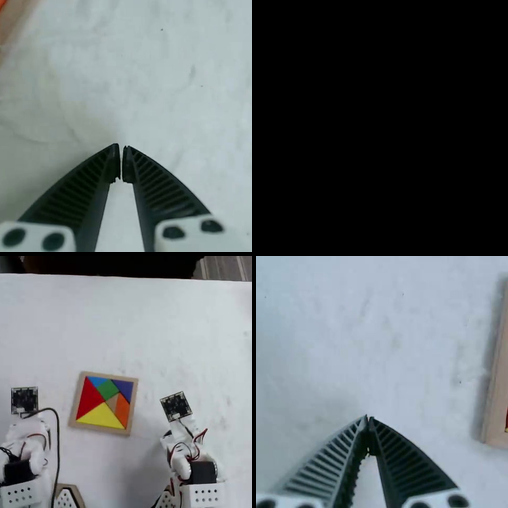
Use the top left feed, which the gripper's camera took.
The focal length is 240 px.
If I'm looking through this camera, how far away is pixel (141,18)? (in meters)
It's roughly 0.163 m from the lens.

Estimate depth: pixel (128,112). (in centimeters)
15.9 cm from the camera.

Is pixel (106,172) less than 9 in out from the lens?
Yes.

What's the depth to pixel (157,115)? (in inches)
Approximately 6.4 in.

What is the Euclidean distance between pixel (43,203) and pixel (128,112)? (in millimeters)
Around 83 mm, point to point.

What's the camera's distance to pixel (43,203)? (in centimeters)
Estimated at 9.3 cm.

